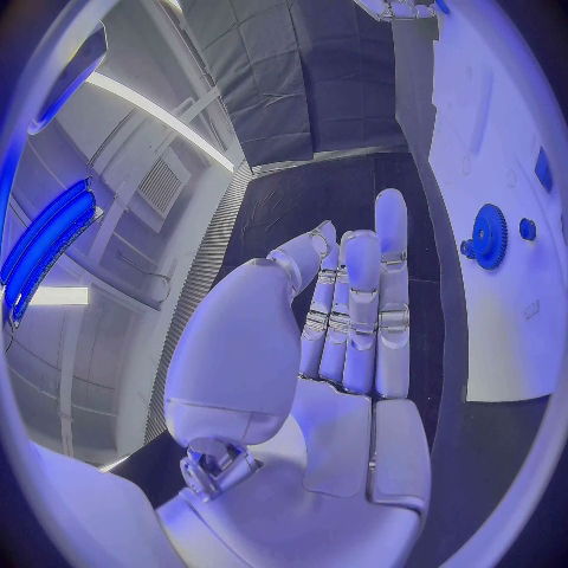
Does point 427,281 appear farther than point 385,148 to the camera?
No

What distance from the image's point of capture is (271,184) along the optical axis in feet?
3.809

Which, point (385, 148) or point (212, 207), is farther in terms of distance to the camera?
point (212, 207)

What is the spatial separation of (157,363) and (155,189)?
4.493 feet

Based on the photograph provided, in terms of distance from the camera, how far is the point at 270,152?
1.125m

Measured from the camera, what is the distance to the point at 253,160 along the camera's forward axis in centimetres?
121.2

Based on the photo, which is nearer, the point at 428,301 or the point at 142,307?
the point at 428,301

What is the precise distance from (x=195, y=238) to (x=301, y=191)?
0.993m

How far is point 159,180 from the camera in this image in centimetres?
125.1

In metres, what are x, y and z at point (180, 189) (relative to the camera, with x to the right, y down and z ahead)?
(-1.217, -0.880, 1.494)

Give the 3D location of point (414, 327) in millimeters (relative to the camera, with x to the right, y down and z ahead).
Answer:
(531, 139, 533)

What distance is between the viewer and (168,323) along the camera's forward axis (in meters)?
1.062

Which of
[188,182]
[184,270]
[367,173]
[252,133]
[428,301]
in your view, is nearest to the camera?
[428,301]

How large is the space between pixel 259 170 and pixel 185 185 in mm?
983

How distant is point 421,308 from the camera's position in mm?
542

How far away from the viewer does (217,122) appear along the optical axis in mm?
1923

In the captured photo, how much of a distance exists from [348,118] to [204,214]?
140.7cm

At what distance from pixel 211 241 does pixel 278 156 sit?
2.552ft

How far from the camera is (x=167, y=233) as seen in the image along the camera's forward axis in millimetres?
1449

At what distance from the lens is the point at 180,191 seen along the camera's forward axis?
1499 mm

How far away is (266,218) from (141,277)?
1.419m

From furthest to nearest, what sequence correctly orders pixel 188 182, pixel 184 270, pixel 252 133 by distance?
pixel 188 182
pixel 184 270
pixel 252 133

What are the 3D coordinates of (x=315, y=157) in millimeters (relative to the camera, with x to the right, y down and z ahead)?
(224, -789, 1086)
